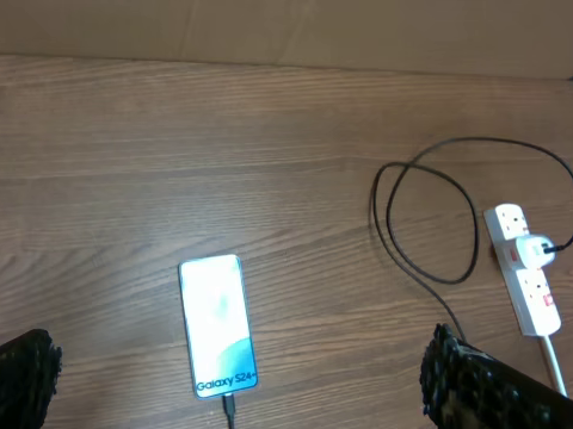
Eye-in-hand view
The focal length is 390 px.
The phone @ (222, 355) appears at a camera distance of 45.9 centimetres.
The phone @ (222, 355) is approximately 7.4 centimetres in width.
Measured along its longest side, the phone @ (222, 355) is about 15.9 centimetres.
